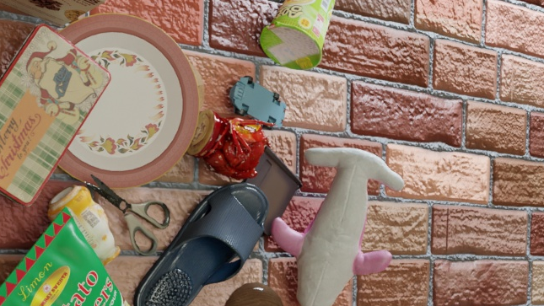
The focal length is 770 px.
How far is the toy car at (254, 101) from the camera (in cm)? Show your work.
Edge pixels: (229, 90), (285, 109)
Real size ≈ 9.0 cm
Size in the image = sqrt((285 - 229)^2 + (109 - 90)^2) = 59 px
Distance from the camera = focal length * real size / size in the image = 770 * 9.0 / 59 = 117.5 cm
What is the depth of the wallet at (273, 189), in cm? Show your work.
Edge pixels: (266, 146), (270, 235)
Real size ≈ 13.8 cm
Size in the image = sqrt((270 - 266)^2 + (235 - 146)^2) = 89 px
Distance from the camera = focal length * real size / size in the image = 770 * 13.8 / 89 = 119.4 cm
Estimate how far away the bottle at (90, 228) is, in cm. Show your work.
Edge pixels: (53, 197), (120, 252)
Real size ≈ 11.4 cm
Size in the image = sqrt((120 - 53)^2 + (252 - 197)^2) = 87 px
Distance from the camera = focal length * real size / size in the image = 770 * 11.4 / 87 = 100.9 cm
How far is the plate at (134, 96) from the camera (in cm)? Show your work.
Edge pixels: (127, 14), (127, 187)
Real size ≈ 23.1 cm
Size in the image = 187 - 14 = 173 px
Distance from the camera = focal length * real size / size in the image = 770 * 23.1 / 173 = 102.8 cm
